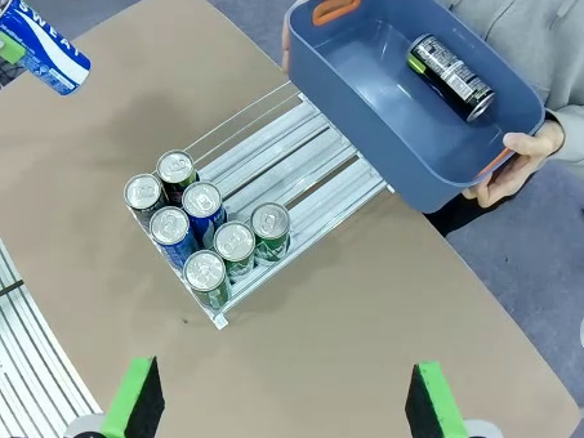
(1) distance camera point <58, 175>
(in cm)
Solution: Close to 74.5 centimeters.
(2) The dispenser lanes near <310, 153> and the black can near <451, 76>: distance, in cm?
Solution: approx 30.5 centimeters
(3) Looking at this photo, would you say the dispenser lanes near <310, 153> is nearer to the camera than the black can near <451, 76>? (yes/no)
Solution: No.
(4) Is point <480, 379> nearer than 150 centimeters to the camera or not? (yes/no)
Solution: Yes.
